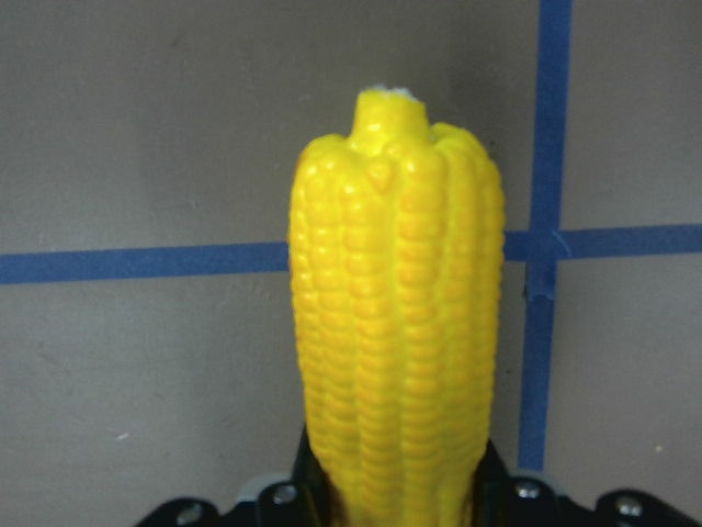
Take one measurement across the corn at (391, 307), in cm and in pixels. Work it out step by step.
Real size ≈ 4.5 cm
Edge pixels: (292, 307), (498, 307)
Apparent size = 498 − 292 = 206 px
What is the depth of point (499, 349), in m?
0.179
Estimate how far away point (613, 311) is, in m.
0.177
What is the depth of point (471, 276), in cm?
10.0
